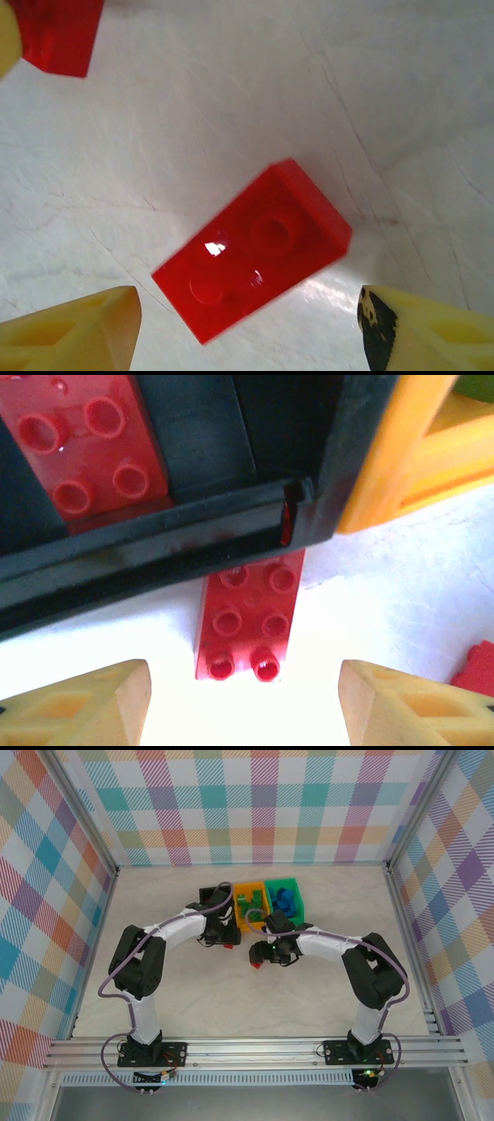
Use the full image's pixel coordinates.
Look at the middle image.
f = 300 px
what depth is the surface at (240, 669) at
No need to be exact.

4 inches.

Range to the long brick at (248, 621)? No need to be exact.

4 inches.

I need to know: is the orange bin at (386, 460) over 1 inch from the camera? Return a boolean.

True

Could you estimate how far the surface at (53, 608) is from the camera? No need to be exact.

3 inches.

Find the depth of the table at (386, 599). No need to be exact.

5 inches.

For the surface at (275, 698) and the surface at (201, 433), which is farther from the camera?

The surface at (275, 698).

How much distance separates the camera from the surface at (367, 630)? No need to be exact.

5 inches.

